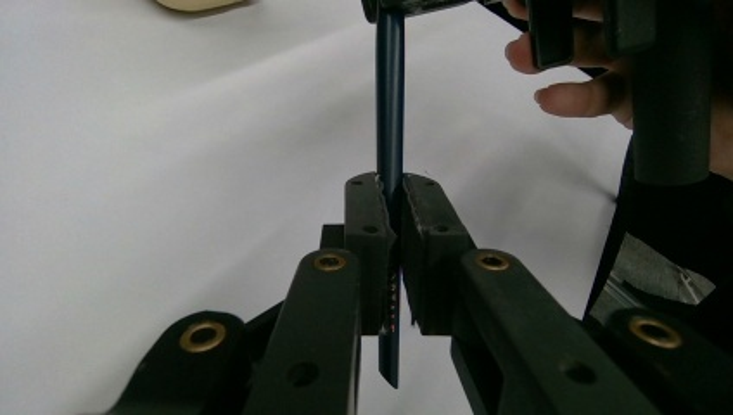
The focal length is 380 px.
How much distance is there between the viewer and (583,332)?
56 mm

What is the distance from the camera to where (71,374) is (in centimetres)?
12.6

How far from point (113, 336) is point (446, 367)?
0.137m

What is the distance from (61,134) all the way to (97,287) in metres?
0.081

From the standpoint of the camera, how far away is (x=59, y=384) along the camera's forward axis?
0.124 meters

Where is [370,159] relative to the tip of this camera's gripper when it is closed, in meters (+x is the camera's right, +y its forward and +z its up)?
(-0.002, 0.122, 0.025)

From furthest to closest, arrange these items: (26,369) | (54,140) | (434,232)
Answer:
(54,140), (26,369), (434,232)

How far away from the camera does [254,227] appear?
0.588 feet

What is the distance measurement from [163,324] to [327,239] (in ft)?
0.312

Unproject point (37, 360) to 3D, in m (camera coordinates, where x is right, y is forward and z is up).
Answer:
(-0.111, 0.125, -0.051)

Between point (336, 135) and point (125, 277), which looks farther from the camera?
point (336, 135)

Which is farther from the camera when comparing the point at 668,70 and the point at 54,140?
the point at 54,140

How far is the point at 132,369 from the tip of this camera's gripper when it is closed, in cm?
11.1

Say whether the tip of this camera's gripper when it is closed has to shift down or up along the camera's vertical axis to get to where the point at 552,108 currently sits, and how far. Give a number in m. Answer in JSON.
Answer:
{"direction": "up", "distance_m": 0.043}

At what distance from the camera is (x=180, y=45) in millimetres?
230

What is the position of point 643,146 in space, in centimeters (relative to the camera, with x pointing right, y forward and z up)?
(11.5, 15.5, 2.6)

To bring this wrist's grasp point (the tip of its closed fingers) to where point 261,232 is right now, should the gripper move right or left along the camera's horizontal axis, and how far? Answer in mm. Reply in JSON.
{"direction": "left", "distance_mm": 55}

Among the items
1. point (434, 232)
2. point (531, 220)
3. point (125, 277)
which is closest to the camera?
point (434, 232)

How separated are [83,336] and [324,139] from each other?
0.149 metres

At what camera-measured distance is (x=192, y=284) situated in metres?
0.155

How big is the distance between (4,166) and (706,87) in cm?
28.1

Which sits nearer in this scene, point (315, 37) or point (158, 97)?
point (158, 97)

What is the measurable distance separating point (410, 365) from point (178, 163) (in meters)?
0.146

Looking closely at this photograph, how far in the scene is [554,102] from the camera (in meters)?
0.175

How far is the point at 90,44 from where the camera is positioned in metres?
0.207

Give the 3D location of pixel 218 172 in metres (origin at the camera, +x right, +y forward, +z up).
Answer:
(-0.075, 0.189, 0.018)

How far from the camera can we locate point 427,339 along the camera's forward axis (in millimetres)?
176
